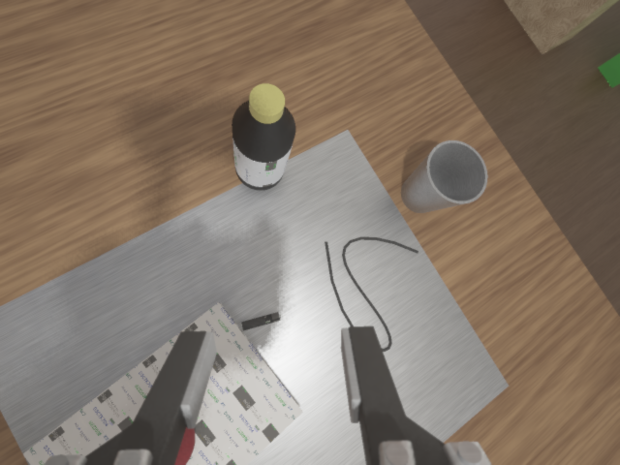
Question: Tell me if the book @ (225,415) is nearer to the camera than 30 in.
Answer: yes

Question: Which one is closer up, the point at (236,333) or the cup @ (449,176)?
Answer: Of the two, the point at (236,333) and the cup @ (449,176), the one nearest the camera is the point at (236,333).

Question: So is the point at (448,383) further from the camera than 40 in, would you say?
Answer: no

Question: how far away is the bottle @ (263,138) from the camera in this shot
Answer: The camera's distance to the bottle @ (263,138) comes out to 12.4 in.

Question: What's the range from the camera to the battery @ (261,321)?
Answer: The range from the camera to the battery @ (261,321) is 15.5 in.

Question: Guess how far the point at (11,140) is from the lens.
Answer: The camera sees the point at (11,140) at a depth of 15.4 in.

